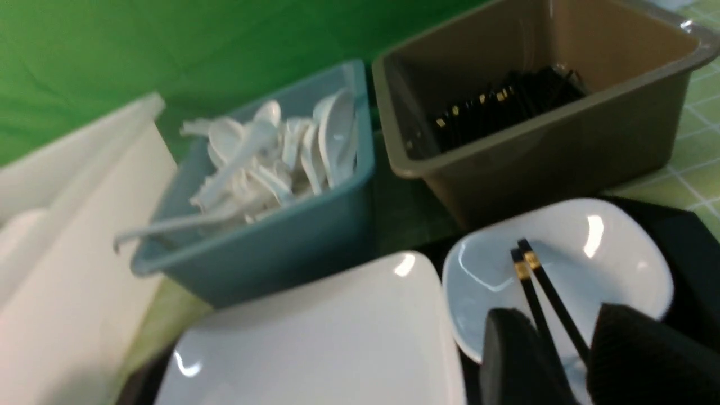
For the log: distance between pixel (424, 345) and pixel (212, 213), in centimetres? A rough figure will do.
Approximately 24 cm
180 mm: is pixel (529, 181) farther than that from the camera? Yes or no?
Yes
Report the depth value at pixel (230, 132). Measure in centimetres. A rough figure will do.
Approximately 61 cm
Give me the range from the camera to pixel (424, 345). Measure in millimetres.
Approximately 336 mm
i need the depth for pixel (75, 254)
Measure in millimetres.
Approximately 466 mm
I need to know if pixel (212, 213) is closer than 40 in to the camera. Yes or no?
Yes
